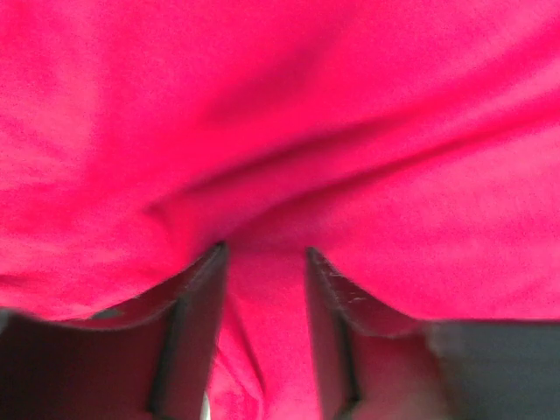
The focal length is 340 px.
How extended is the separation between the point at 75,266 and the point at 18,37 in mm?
87

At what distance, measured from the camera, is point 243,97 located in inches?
4.81

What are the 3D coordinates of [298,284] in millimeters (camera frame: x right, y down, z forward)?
(9, 34, 161)

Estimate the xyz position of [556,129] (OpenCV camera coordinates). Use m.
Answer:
(0.113, -0.034, 0.138)

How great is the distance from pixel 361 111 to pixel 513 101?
0.060m

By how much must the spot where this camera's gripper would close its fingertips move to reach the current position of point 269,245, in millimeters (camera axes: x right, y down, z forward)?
(2, -3, 1)

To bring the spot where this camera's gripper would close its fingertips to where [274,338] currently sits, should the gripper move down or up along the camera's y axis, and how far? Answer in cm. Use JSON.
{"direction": "down", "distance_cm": 4.7}

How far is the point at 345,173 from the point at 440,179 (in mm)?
42

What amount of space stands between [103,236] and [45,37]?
0.073 metres

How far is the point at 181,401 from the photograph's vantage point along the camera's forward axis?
8.3 cm

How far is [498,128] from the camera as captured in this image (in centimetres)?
13.6

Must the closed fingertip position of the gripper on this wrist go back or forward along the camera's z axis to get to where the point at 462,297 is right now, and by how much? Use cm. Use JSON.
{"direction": "forward", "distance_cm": 2.7}

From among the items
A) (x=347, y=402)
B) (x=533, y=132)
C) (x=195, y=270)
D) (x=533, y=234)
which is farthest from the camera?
(x=533, y=234)

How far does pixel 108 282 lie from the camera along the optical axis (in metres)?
0.148

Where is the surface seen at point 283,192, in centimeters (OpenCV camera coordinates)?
(0.2, -0.8, 14.0)

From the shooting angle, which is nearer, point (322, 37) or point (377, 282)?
point (322, 37)

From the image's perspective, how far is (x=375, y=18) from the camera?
114 millimetres

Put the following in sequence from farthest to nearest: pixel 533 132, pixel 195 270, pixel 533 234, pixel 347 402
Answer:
pixel 533 234 → pixel 533 132 → pixel 195 270 → pixel 347 402

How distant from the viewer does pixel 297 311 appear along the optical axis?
0.169 meters

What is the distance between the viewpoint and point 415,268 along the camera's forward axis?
0.533ft

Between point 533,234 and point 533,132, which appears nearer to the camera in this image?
point 533,132

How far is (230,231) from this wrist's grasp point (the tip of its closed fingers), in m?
0.018

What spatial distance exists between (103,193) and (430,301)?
0.161 m

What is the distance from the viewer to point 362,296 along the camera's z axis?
90 mm

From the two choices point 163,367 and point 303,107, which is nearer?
point 163,367

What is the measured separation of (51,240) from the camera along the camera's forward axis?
13.7cm
